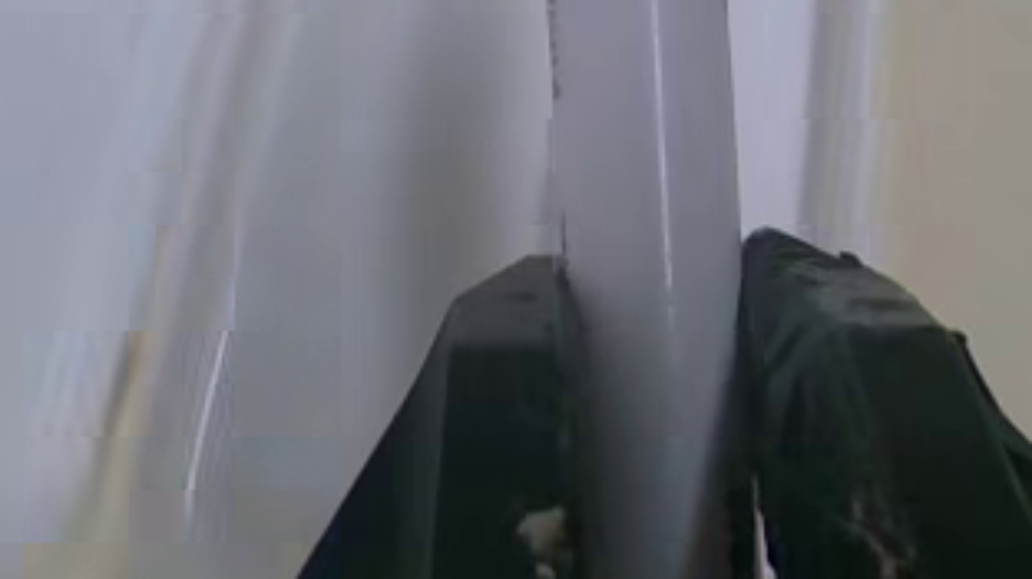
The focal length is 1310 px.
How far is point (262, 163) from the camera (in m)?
0.18
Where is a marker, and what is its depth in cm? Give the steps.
Position in the image: (633, 44)
Opposite edges: (569, 285), (737, 275)
Apparent size = √((737 - 569)² + (285 - 275)²) = 168 px
Actual size ≈ 1.2 cm
Depth = focal length · actual size / apparent size = 1310 · 1.2 / 168 = 9.4 cm
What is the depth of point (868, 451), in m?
0.07
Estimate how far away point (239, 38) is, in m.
0.18
